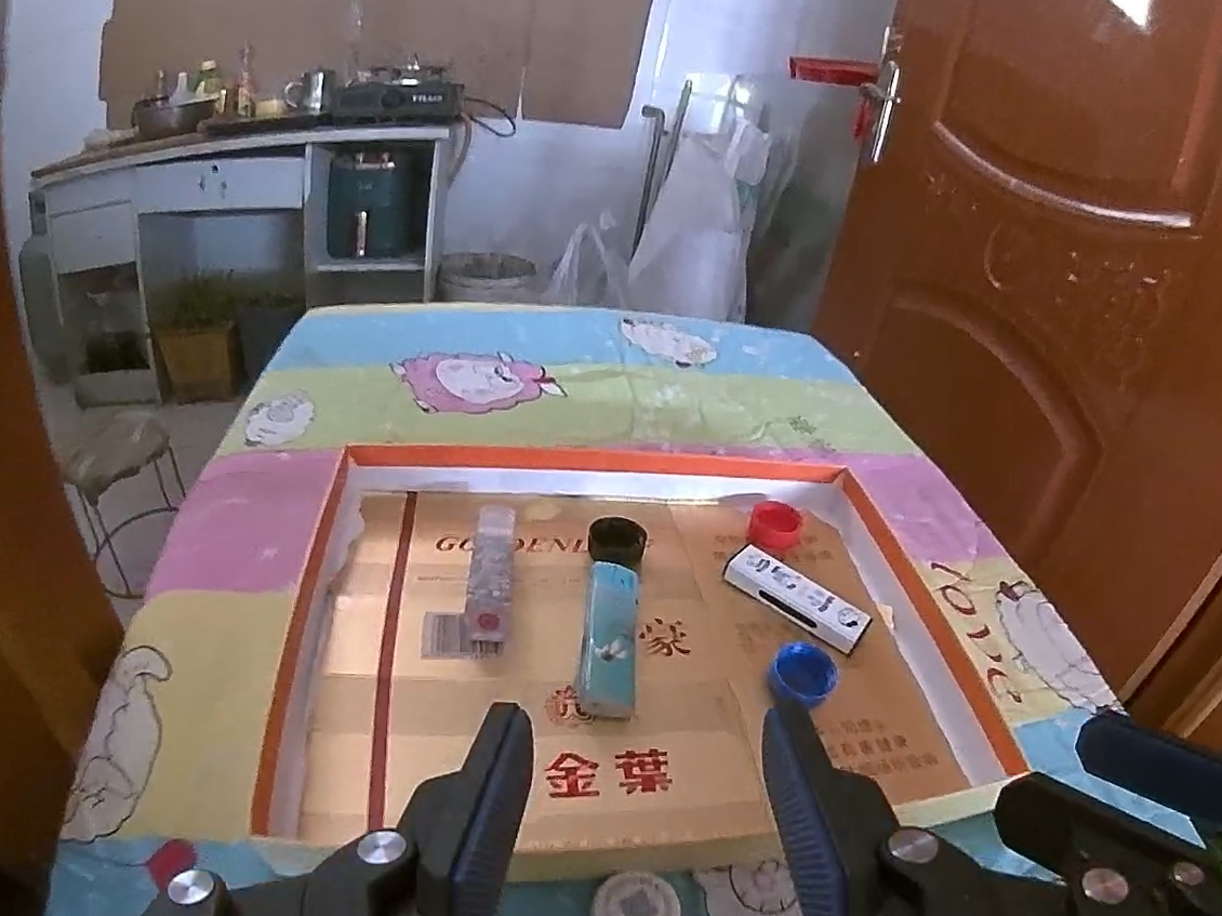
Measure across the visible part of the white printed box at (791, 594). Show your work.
Actual span ≈ 7.7 cm
Endpoints: (732, 558), (861, 637)
Span in the image = √((861 − 732)² + (637 − 558)²) = 151 px
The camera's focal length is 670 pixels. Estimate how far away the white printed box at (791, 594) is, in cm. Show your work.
Distance = focal length × actual span / span in the image = 670 × 7.7 / 151 = 34.2 cm
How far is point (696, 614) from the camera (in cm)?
32.2
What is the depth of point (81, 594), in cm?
21.2
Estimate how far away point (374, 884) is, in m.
0.069
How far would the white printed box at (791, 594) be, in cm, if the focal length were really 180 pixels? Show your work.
Distance = focal length × actual span / span in the image = 180 × 7.7 / 151 = 9.2 cm
